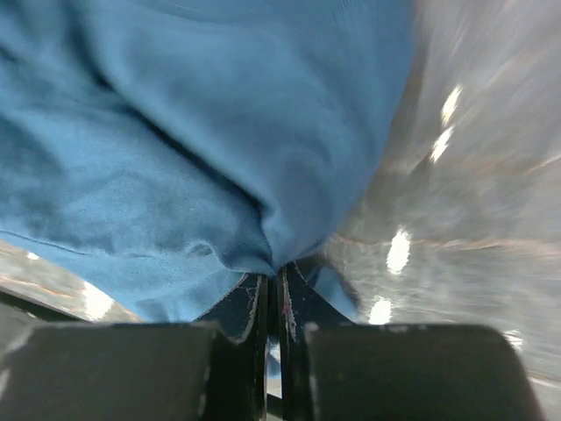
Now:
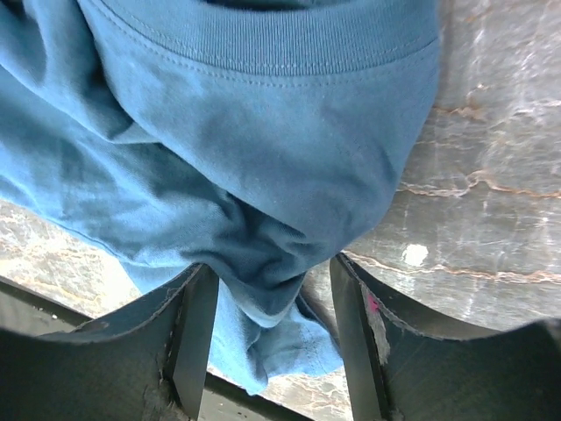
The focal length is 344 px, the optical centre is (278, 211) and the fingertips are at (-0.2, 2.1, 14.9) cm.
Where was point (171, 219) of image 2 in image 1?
[145, 199]
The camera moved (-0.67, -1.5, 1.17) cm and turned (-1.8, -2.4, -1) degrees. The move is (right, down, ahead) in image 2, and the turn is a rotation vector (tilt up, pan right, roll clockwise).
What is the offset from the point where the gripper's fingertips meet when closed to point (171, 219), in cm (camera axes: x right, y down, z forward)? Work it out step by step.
Match in image 1: (145, 199)
Lens distortion: small
Corrected for the turn = (145, 199) rotated by (1.8, 2.4, 1) degrees = (161, 186)
Disparity in y = 186 − 219 = -33 px
Pixels from centre = 186 − 211 = -25 px
Depth = (focal length × move down − pixels from centre × move ahead) / disparity = (344 × (-1.5) − (-25) × 1.17) / (-33) = (-516 − (-29.25)) / (-33) = -486.75 / (-33) = 14.8 cm
Right of the camera = (x − centre x) × depth / focal length = (171 − 278) × 14.8 / 344 = -4.6 cm
Down from the camera = (y − centre y) × depth / focal length = (219 − 211) × 14.8 / 344 = 0.3 cm
From the fingertips = (right, down, depth) − fingertips = (-4.6, 0.3, 14.8) − (-0.2, 2.1, 14.9) = (-4.4, -1.8, -0.1) cm
Between the fingers? maybe
